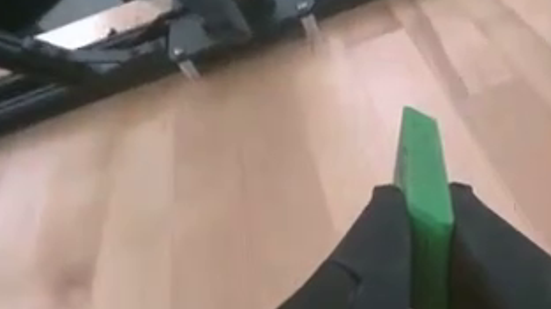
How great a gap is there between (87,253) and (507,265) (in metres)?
0.340

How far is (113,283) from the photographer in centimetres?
34.8

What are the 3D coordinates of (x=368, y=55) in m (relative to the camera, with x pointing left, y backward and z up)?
(-0.070, -0.421, 0.074)

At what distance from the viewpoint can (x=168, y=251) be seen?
35.0cm

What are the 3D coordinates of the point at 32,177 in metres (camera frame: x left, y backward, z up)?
(0.176, -0.461, -0.016)

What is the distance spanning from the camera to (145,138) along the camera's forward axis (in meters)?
0.447

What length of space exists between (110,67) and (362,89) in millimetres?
225

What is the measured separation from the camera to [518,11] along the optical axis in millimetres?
394

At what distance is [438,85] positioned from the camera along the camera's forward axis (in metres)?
0.368

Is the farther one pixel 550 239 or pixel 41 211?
pixel 41 211

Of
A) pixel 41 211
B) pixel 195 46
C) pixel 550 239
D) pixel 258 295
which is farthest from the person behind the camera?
pixel 195 46

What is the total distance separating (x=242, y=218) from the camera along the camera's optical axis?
348 millimetres

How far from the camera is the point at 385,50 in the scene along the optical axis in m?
0.419

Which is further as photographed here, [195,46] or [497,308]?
[195,46]

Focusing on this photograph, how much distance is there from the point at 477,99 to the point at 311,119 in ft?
0.367

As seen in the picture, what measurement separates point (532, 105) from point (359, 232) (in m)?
0.281

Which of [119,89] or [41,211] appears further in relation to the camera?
[119,89]

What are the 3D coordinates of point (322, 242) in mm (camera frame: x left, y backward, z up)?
(-26, -311, -47)

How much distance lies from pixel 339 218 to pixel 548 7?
0.224 meters

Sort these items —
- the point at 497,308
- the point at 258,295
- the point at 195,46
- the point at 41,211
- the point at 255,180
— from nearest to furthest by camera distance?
the point at 497,308, the point at 258,295, the point at 255,180, the point at 41,211, the point at 195,46

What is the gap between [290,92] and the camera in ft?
1.386

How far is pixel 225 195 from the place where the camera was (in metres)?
0.368

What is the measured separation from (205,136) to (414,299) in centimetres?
34.1
